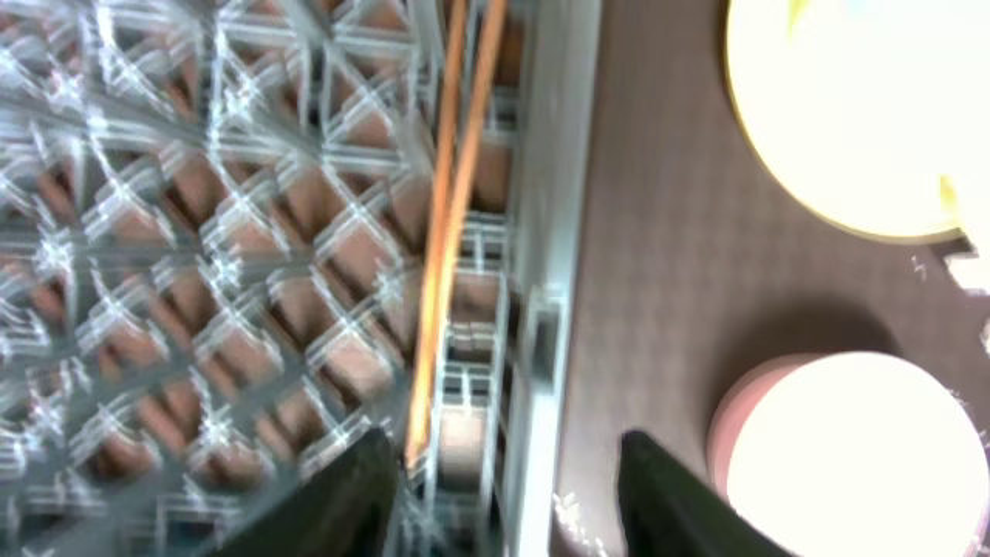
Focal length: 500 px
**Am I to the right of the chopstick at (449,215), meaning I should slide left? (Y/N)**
Y.

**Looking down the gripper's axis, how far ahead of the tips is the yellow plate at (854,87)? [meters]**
Approx. 0.181 m.

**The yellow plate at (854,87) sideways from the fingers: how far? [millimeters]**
168 mm right.

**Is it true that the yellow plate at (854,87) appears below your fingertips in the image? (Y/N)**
N.

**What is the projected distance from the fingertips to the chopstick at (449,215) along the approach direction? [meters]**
Approx. 0.162 m.

